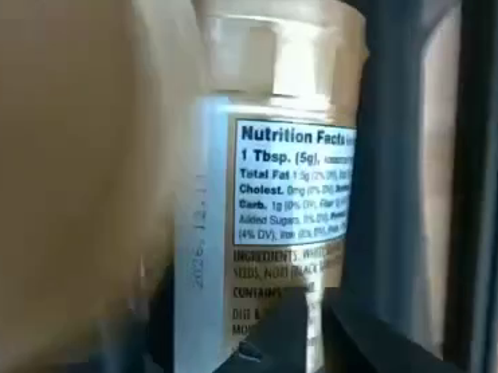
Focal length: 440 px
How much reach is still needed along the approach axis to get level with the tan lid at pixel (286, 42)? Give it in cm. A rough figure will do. 2 centimetres ahead.
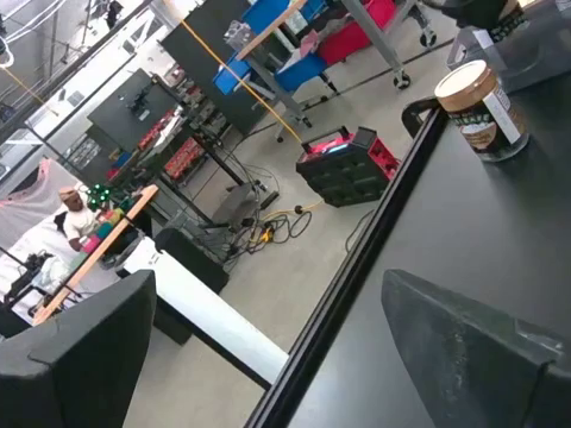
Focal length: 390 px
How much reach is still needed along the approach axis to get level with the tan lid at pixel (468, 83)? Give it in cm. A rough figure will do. 35 centimetres ahead.
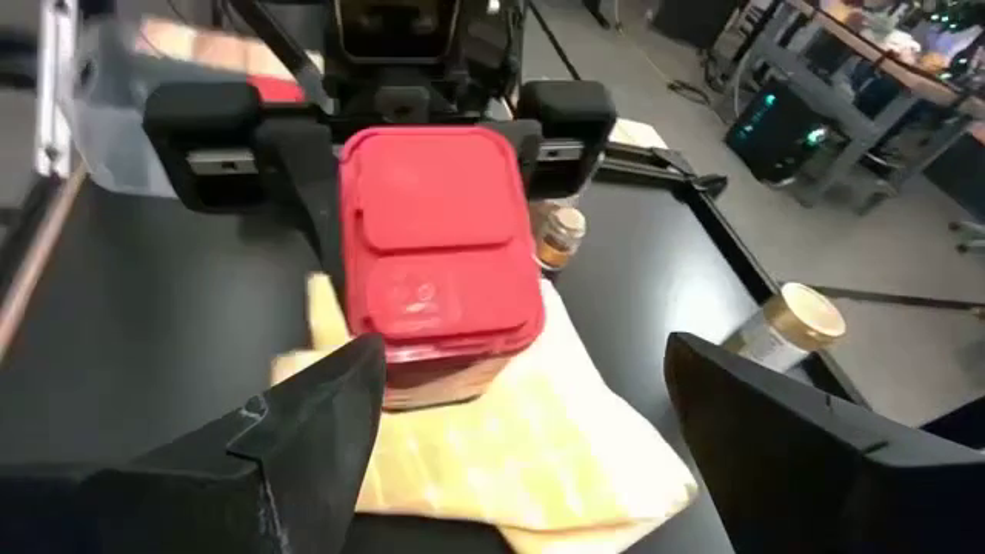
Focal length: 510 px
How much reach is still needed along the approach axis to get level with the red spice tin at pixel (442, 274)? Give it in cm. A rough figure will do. 3 centimetres ahead.
